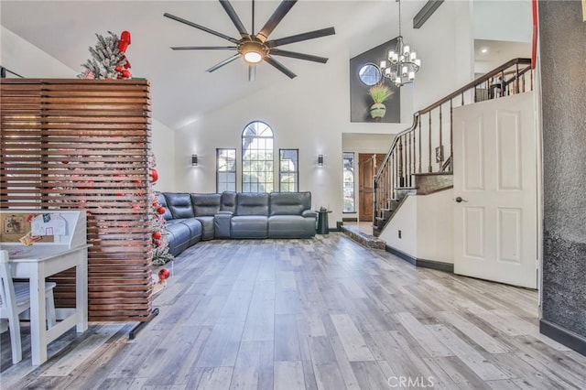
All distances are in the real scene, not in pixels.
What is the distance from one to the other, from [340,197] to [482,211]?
3.90 meters

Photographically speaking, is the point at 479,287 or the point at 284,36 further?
the point at 284,36

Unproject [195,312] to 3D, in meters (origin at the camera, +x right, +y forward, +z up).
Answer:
(-0.79, 2.12, -0.96)

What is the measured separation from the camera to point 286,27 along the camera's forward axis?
162 inches

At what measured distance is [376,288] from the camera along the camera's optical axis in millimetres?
2627

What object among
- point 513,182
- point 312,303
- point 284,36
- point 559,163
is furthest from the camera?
point 284,36

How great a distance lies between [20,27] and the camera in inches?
96.3

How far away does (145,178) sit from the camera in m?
1.87

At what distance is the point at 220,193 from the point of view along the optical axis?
6.43 meters

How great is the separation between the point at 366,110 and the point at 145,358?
6718mm

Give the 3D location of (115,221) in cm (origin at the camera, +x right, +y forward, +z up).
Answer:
(-127, 187, -19)

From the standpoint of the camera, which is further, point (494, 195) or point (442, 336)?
point (494, 195)

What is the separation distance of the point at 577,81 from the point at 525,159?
124cm

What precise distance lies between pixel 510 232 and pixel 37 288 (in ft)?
12.7

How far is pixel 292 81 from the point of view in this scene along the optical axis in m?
6.57

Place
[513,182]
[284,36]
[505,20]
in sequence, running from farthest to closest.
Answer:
1. [505,20]
2. [284,36]
3. [513,182]

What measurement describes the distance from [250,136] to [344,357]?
5.84m

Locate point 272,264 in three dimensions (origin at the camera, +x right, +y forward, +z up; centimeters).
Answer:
(-28, 360, -95)

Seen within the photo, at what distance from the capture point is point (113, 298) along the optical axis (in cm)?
189

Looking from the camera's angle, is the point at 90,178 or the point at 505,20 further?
the point at 505,20

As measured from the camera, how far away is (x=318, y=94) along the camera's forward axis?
21.8 ft

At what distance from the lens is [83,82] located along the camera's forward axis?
1.83 metres

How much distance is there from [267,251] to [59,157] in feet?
10.2
